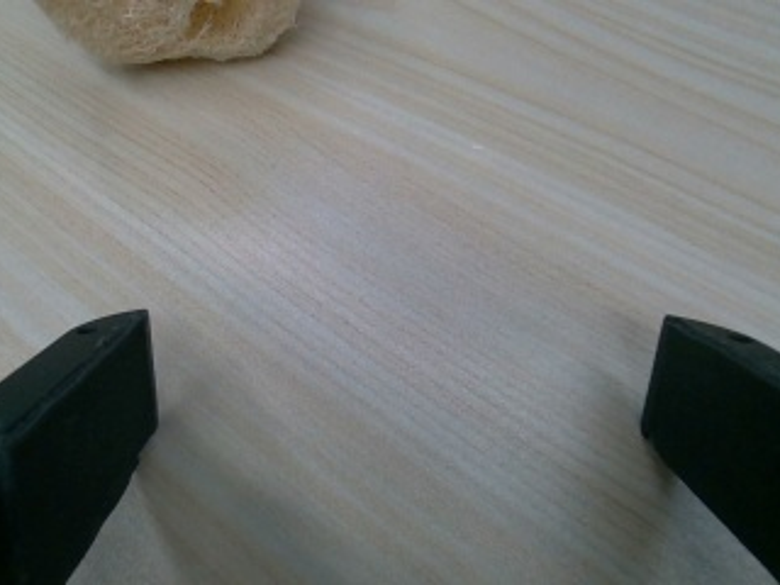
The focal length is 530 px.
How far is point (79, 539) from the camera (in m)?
0.07
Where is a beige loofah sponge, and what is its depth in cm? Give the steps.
Position in the image: (135, 30)
Opposite edges: (64, 31), (283, 31)
Size in pixels = 283 - 64 = 219 px
Actual size: about 5.1 cm
Distance from the camera = focal length * actual size / size in pixels = 530 * 5.1 / 219 = 12.3 cm
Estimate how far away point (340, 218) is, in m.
0.12
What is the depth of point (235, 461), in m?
0.09
